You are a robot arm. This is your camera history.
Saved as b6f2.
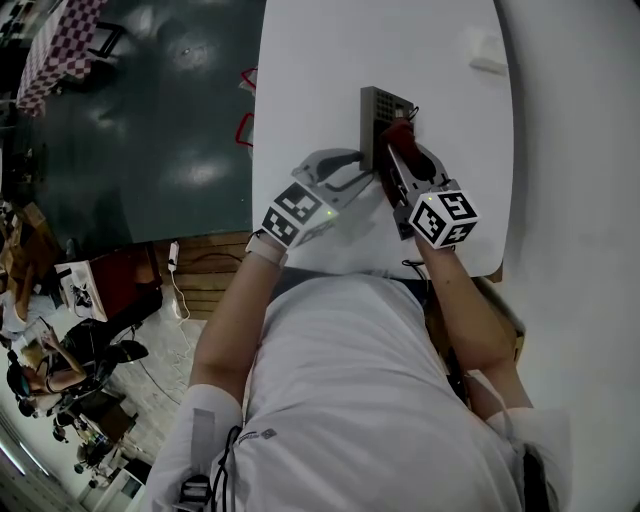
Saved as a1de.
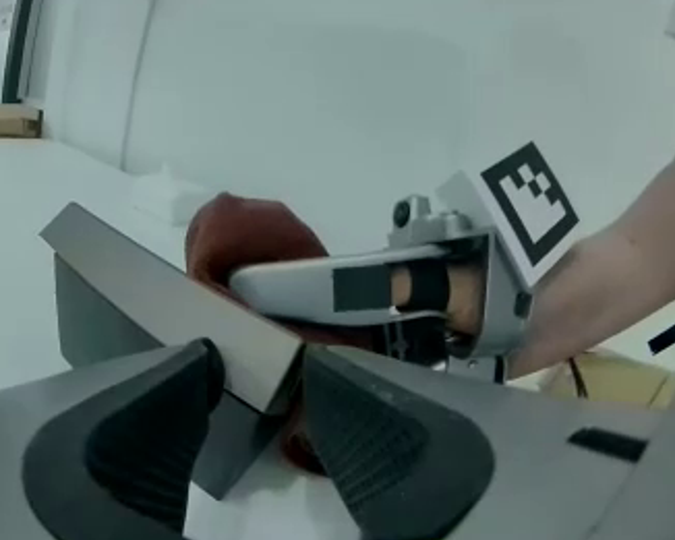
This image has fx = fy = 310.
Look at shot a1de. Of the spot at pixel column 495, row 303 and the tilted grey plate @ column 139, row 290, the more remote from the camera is the spot at pixel column 495, row 303.
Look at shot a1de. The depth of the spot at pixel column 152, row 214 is 40.5cm.
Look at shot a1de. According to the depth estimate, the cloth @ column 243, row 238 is 14.8cm from the camera.
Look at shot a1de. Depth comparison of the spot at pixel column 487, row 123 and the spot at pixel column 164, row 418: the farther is the spot at pixel column 487, row 123.
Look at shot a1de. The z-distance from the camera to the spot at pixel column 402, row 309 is 15.5cm.
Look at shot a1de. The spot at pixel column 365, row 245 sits 56.0cm from the camera.
